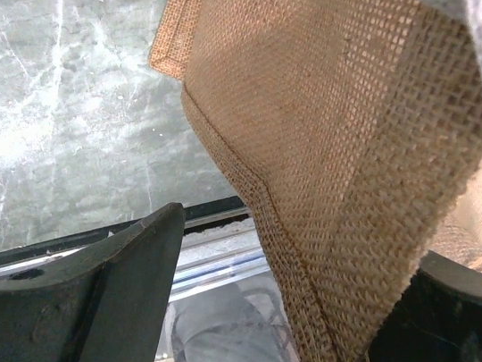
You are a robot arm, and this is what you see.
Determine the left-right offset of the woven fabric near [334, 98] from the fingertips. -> right 1.8 cm
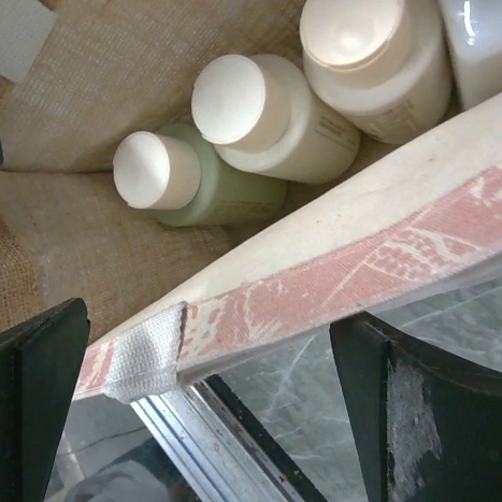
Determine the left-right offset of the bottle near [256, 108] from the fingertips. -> right 1.9 cm
